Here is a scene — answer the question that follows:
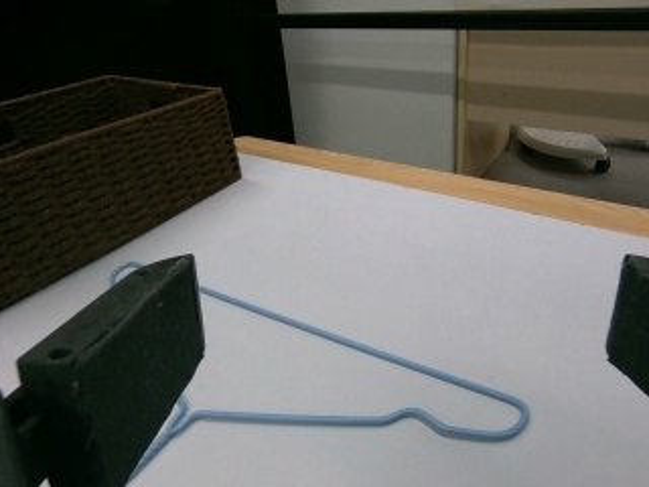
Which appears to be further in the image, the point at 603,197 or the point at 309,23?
the point at 603,197

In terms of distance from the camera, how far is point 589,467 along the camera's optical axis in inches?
8.82

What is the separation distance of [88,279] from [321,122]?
148.9 cm

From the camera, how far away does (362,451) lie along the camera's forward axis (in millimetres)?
256

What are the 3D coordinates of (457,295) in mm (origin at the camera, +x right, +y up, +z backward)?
(109, -42, -353)

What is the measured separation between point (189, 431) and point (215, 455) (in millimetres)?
28

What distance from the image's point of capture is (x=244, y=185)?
589 mm

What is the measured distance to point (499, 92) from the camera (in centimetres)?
137.5

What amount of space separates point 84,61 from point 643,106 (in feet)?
4.62

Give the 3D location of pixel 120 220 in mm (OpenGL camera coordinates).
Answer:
(-214, 25, -486)

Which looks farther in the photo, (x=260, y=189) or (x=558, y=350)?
(x=260, y=189)

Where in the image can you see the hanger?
(366, 421)

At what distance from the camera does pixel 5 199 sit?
0.41 m

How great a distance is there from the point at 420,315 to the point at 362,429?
106mm

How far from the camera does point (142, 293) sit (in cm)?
7.6

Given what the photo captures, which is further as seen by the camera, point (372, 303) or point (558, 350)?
point (372, 303)

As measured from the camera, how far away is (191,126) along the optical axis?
20.72 inches

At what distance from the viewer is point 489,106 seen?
1421 mm
